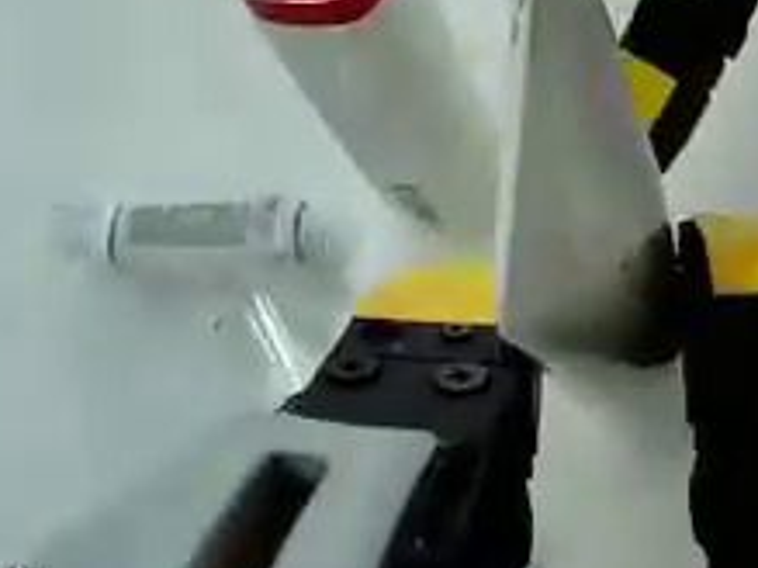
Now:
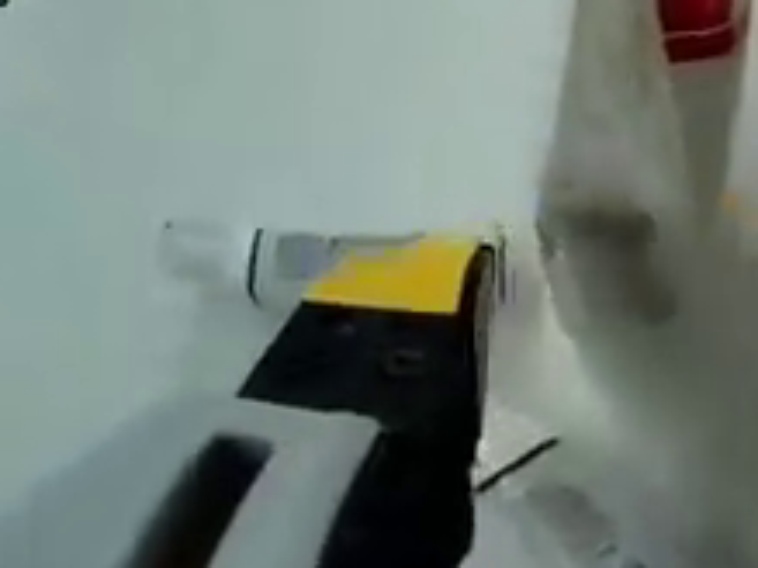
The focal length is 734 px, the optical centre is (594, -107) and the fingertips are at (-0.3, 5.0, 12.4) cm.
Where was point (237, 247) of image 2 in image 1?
[102, 220]
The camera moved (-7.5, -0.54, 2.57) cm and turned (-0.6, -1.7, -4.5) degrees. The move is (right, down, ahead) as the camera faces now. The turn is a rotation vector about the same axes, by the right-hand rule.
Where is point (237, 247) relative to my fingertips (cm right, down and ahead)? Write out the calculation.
Match in image 1: (102, 220)
Lens distortion: too large to triangulate
Depth by eye: about 19.9 cm
Right of the camera: about -11.7 cm
Down from the camera: about 11.6 cm
From the fingertips = (right, down, depth) - fingertips = (-11.7, 11.6, 19.9) - (-0.3, 5.0, 12.4) = (-11.4, 6.6, 7.5) cm
Between the fingers? no
